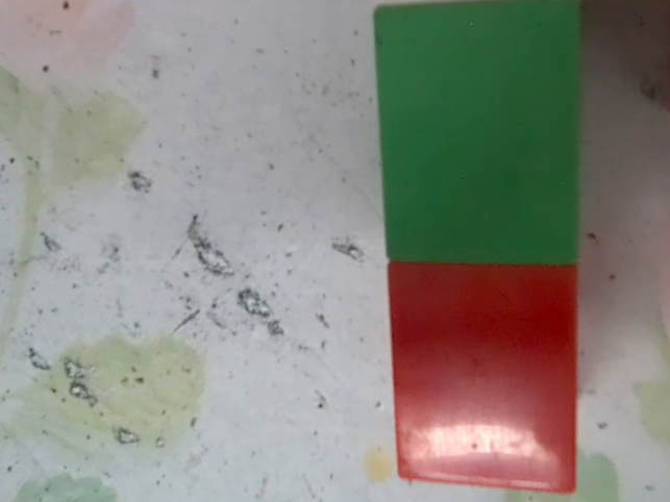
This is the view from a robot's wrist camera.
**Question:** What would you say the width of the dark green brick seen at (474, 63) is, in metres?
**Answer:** Around 0.03 metres.

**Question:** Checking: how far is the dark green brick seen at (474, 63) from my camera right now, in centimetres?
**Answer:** Around 11 centimetres.

